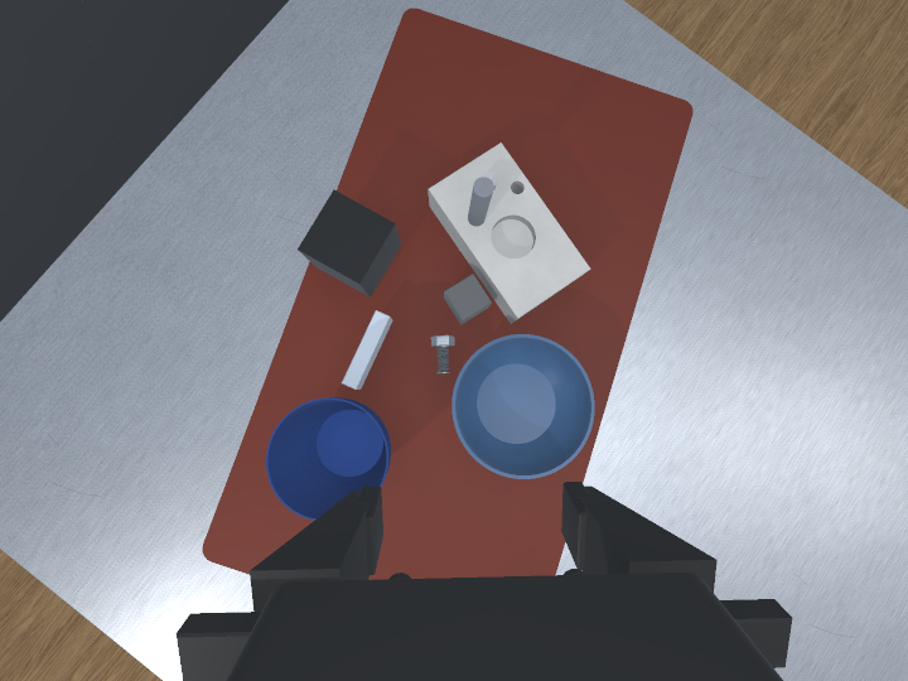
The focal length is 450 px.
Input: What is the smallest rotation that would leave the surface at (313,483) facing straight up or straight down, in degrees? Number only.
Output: 79
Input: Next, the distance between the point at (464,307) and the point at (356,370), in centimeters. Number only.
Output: 10.9
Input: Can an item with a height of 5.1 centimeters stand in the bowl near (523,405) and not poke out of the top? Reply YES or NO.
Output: NO
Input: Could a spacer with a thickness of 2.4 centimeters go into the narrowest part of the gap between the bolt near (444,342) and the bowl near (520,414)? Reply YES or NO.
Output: NO
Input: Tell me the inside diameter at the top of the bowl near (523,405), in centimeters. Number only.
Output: 11.6
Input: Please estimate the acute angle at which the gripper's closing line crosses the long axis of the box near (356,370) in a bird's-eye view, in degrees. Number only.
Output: 65
